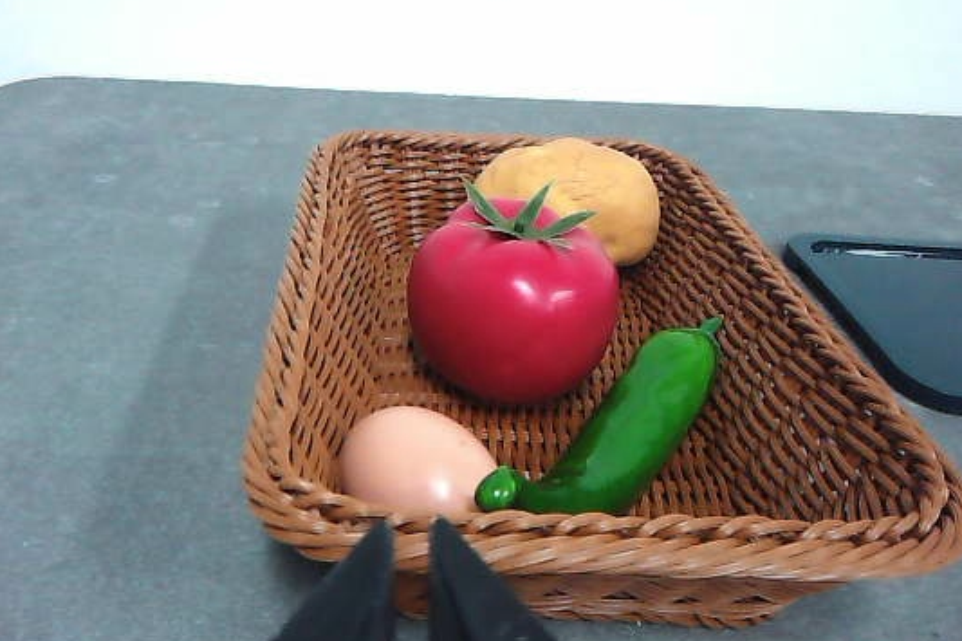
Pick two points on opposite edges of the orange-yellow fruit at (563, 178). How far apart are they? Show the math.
Actual size ≈ 8.1 cm
Endpoints: (509, 150), (657, 228)
Size in the image = sqrt((657 - 509)^2 + (228 - 150)^2) = 167 px
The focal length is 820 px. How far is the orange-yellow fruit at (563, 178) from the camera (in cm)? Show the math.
Depth = focal length * actual size / size in the image = 820 * 8.1 / 167 = 39.8 cm
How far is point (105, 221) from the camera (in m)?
0.474
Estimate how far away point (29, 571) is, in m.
0.261
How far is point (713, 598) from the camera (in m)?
0.237
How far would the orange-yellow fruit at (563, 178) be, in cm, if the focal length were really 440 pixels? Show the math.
Depth = focal length * actual size / size in the image = 440 * 8.1 / 167 = 21.3 cm
